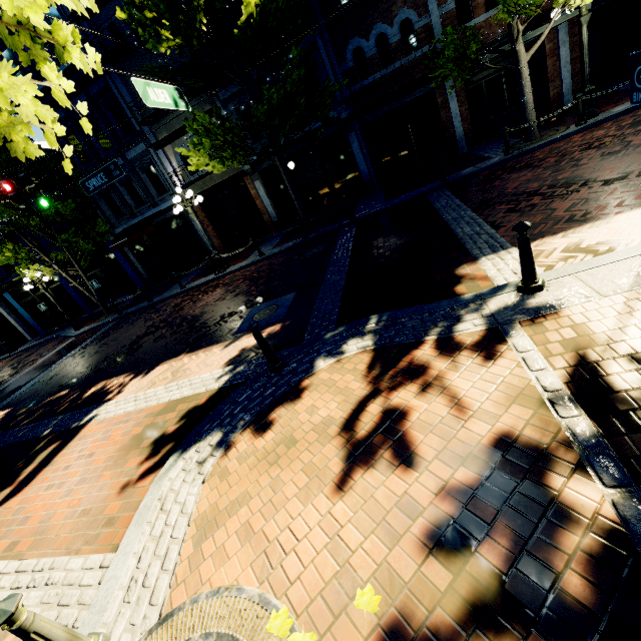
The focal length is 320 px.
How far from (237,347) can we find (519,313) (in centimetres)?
504

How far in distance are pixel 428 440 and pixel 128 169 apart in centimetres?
1967

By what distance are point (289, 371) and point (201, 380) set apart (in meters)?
2.12

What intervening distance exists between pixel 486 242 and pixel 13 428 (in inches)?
476

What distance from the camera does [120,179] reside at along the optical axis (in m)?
17.0

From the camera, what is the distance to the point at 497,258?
5230 mm

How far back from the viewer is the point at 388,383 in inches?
146

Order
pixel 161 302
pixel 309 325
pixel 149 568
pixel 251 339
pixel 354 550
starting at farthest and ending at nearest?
pixel 161 302, pixel 251 339, pixel 309 325, pixel 149 568, pixel 354 550

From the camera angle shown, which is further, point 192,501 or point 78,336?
point 78,336

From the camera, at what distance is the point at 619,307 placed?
3.18 m

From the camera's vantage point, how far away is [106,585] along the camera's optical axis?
292 cm

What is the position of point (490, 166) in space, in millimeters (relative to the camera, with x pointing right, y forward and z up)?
(5400, 10195, 4891)

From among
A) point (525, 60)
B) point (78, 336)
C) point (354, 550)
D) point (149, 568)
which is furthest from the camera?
point (78, 336)

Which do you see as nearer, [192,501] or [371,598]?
[371,598]

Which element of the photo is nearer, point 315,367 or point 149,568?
point 149,568

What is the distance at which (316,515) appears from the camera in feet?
8.69

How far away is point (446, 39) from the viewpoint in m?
10.4

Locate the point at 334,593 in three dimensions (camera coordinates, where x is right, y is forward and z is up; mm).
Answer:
(90, 2139, -1821)

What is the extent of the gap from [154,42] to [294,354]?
11.0 metres

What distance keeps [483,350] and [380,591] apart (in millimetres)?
2431

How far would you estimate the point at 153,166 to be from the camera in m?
16.5

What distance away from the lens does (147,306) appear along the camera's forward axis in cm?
1502

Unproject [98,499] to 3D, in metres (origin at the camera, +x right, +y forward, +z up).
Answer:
(-2.96, 4.27, -2.38)
